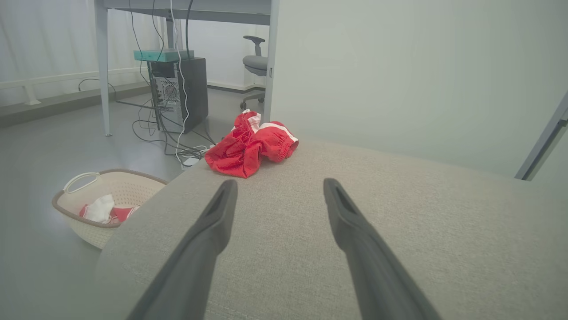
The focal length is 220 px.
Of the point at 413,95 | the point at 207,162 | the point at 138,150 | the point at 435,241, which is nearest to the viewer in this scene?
the point at 435,241

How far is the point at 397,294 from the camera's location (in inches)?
2.14

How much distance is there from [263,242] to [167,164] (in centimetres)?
112.7

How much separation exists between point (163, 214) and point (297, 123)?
2.278ft

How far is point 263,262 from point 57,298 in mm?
641

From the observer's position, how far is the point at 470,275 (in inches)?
9.64

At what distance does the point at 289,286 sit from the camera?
230 millimetres

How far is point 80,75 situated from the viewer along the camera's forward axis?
6.489ft

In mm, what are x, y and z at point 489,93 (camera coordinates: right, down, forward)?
(672, -257, 681)

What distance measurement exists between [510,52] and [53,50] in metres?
2.974

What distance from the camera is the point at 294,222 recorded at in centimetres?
29.4

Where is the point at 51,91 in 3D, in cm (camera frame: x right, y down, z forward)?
(-204.6, -70.5, 178.9)

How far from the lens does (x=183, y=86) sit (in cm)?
135.2

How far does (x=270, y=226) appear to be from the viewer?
28.7 centimetres

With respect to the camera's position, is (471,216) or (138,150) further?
(138,150)

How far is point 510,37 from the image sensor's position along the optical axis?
604 millimetres

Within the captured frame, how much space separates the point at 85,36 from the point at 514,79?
3090 mm

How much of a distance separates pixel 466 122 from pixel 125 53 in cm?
295.6

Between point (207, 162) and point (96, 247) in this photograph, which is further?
point (96, 247)

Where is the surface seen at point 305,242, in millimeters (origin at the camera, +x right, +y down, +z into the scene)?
(26, 89, 270)

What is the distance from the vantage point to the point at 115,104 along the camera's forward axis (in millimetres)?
2058

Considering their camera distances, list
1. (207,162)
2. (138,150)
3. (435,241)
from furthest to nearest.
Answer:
(138,150)
(207,162)
(435,241)

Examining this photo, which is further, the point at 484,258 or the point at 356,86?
the point at 356,86
